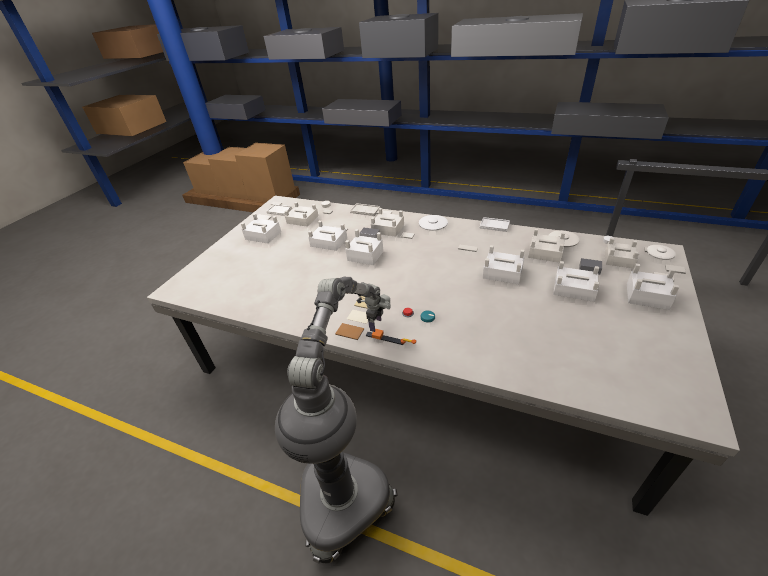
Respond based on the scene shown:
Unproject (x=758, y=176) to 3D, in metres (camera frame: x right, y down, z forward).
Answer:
(2.706, -0.806, 2.897)

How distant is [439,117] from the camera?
470.5 centimetres

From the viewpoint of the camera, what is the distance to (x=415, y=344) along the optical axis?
2132 millimetres

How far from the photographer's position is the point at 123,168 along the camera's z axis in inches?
267.31

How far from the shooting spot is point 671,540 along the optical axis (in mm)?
2018

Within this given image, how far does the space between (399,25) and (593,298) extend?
303.8 cm

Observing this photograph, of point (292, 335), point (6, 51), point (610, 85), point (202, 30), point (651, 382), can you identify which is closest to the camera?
point (651, 382)

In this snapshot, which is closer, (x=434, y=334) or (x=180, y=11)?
(x=434, y=334)

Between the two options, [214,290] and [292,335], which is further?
[214,290]

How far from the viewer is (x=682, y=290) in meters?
2.29

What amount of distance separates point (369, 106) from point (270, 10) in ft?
16.11

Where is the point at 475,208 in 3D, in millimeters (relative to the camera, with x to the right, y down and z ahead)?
(1093, -949, 4788)

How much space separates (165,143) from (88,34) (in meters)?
1.87

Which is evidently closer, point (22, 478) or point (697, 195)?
point (22, 478)

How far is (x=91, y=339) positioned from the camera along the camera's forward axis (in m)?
3.53

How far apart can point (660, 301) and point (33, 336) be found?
4897mm

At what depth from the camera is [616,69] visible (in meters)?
6.15

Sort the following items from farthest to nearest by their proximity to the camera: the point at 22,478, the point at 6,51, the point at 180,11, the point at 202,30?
1. the point at 180,11
2. the point at 6,51
3. the point at 202,30
4. the point at 22,478

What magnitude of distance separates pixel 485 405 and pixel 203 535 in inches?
72.49

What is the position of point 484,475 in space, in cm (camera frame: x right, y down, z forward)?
(58.7, 109.5, 234.2)

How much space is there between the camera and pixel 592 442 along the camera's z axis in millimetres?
2444

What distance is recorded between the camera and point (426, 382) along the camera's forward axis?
6.710 feet

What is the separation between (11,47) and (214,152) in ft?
9.33
